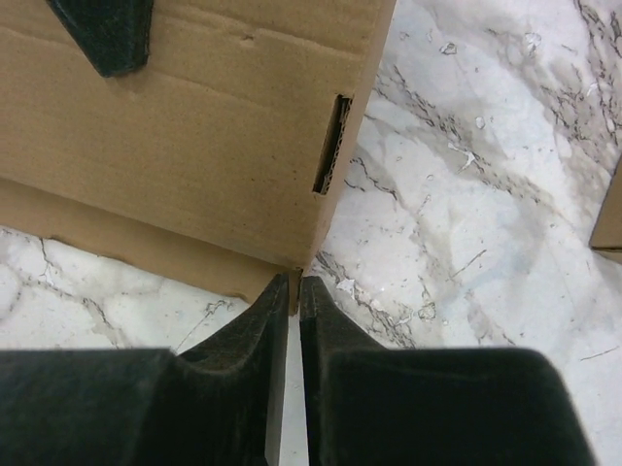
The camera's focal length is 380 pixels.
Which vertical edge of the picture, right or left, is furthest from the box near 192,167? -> right
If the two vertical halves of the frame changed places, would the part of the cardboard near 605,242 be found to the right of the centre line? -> no
